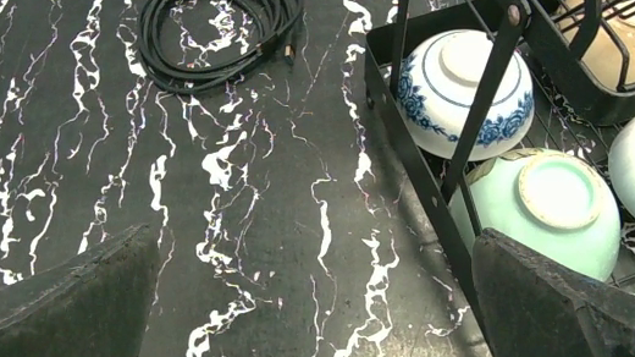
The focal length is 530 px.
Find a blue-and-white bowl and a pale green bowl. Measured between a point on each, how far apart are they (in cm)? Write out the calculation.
Blue-and-white bowl: pixel (441, 71), depth ≈ 40.0 cm
Pale green bowl: pixel (542, 197), depth ≈ 33.7 cm
Difference across the image ≈ 10.6 cm
Depth difference = 40.0 − 33.7 = 6.3 cm
Straight-line distance = √(difference across the image² + depth difference²) = √(10.6² + 6.3²) = 12.3 cm
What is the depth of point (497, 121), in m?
0.395
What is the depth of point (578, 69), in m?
0.184
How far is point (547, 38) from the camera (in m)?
0.195
